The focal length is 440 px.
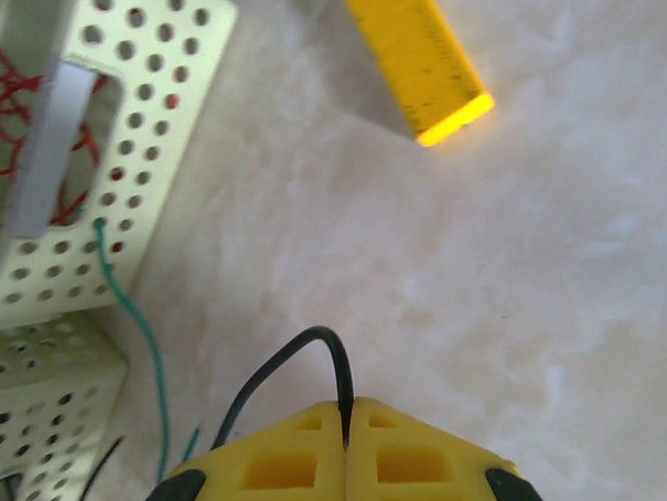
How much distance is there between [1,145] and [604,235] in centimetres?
44.1

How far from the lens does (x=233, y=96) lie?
236 mm

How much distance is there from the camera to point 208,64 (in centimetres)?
23.2

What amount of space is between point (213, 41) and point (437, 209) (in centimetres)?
14.8

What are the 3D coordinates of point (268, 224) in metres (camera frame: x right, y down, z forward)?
(-0.033, -0.013, 0.221)

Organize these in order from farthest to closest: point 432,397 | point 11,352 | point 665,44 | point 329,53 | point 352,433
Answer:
point 11,352
point 329,53
point 432,397
point 665,44
point 352,433

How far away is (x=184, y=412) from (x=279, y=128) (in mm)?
169

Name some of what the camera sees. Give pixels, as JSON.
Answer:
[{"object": "black cable", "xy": [314, 337]}]

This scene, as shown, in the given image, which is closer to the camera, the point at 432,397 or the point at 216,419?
the point at 432,397

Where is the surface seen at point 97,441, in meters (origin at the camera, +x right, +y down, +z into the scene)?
(-0.156, 0.126, 0.284)

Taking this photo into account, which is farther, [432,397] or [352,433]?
[432,397]

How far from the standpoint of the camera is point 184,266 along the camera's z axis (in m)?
0.253

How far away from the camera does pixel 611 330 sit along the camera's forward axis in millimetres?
142

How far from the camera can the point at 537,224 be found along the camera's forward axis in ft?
0.510

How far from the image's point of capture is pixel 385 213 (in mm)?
187

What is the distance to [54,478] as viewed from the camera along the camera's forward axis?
267 mm

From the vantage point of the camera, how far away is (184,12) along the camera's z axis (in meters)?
0.207

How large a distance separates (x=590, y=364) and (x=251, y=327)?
153 millimetres
